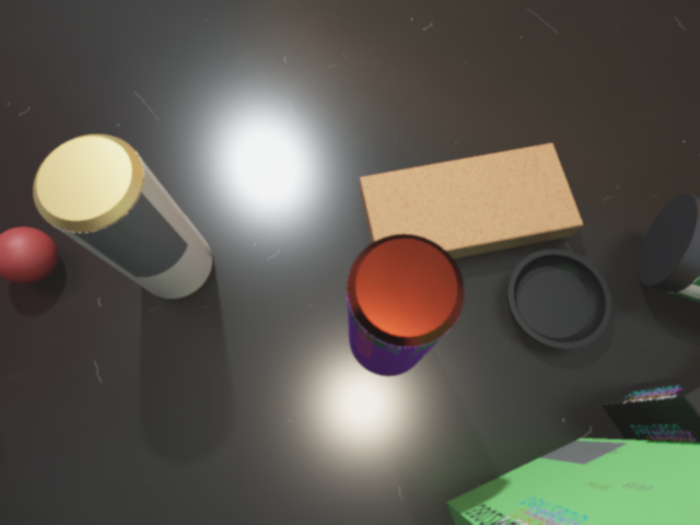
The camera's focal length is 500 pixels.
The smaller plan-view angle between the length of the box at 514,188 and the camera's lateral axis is 11°.
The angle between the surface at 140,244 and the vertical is 0°.
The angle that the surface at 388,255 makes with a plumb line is 90°.
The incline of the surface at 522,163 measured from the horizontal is 0°.
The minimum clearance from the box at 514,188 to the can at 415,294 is 0.022 m.
